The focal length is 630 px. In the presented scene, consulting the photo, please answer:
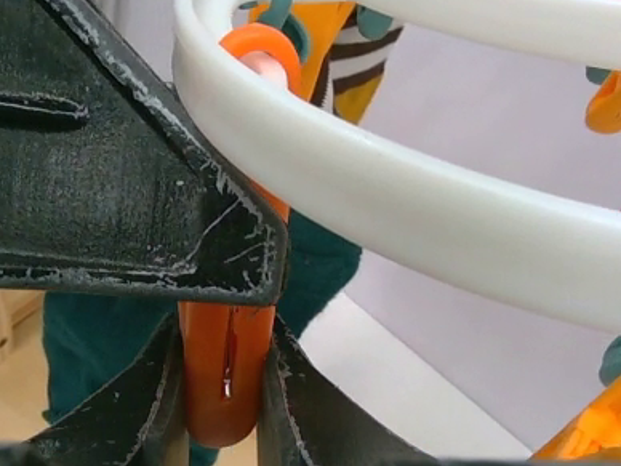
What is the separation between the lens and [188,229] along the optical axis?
0.281 feet

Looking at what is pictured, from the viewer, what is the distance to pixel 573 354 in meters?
0.591

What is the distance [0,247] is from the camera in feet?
0.267

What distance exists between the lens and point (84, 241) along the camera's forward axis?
0.272ft

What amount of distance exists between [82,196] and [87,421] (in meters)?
0.030

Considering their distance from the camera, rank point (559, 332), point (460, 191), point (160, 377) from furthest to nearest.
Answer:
point (559, 332), point (160, 377), point (460, 191)

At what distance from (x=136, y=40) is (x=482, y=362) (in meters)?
0.566

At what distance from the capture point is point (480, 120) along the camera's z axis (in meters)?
0.556

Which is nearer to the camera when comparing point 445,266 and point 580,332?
point 445,266

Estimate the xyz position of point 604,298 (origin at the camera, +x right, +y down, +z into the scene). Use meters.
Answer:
(0.033, 0.007, 0.074)

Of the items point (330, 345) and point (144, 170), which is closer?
point (144, 170)

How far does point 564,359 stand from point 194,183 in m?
0.583

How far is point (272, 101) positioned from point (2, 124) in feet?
0.119

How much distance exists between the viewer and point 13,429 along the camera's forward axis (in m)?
0.495

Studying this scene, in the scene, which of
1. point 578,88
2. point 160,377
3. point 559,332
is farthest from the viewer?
point 559,332

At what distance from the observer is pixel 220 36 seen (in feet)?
0.319

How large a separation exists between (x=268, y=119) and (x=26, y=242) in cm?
3.7

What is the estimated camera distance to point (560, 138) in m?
0.523

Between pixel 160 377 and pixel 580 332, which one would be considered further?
pixel 580 332

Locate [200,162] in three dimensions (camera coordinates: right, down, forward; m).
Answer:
(-0.015, -0.010, 0.085)

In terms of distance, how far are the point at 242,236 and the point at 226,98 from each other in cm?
1.9

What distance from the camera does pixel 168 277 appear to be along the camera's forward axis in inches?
3.36

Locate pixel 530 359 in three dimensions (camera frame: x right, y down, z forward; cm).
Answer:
(20.8, 12.1, 61.9)
